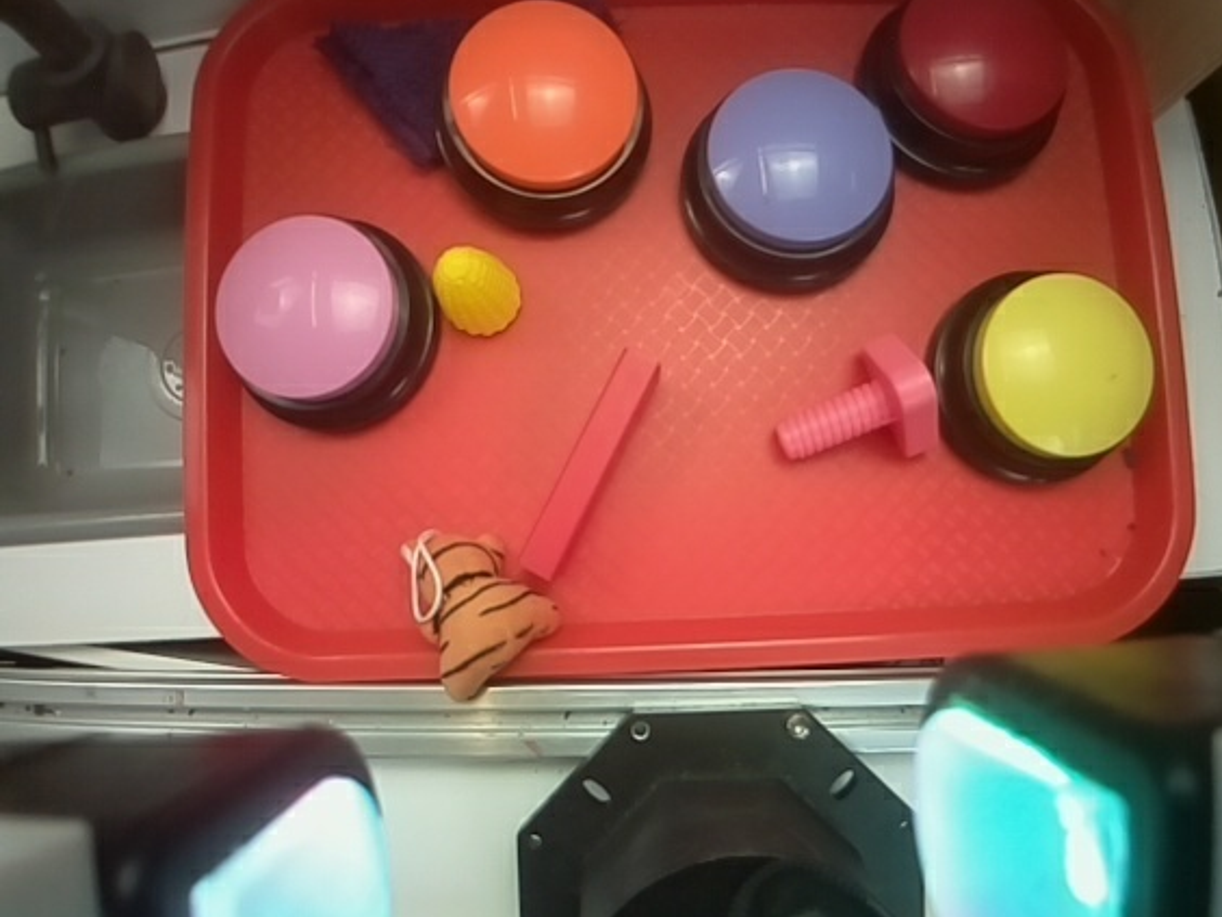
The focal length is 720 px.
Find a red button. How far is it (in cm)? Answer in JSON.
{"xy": [980, 59], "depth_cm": 27.2}
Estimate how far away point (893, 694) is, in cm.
28.1
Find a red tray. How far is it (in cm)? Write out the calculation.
Pixel: (716, 618)
Edge pixels: (187, 333), (1177, 333)
Size in the image = 1177 − 187 = 990 px
Actual size ≈ 41.3 cm
Distance = focal length × actual size ÷ size in the image = 720 × 41.3 ÷ 990 = 30.0 cm
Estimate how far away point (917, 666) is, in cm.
28.8
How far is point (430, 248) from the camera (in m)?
0.292
